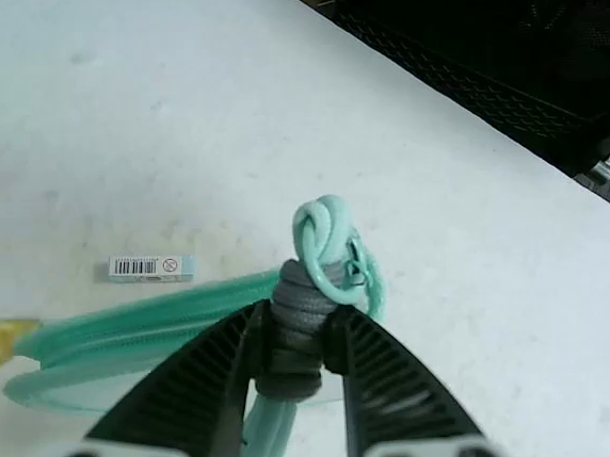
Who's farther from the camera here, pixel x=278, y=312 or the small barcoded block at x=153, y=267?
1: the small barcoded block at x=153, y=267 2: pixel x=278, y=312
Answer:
1
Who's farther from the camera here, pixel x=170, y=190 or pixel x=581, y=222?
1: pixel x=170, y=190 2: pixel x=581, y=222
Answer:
2
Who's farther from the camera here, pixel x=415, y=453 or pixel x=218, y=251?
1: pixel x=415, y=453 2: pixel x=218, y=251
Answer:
2
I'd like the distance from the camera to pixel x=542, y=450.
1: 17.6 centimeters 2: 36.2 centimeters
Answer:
2
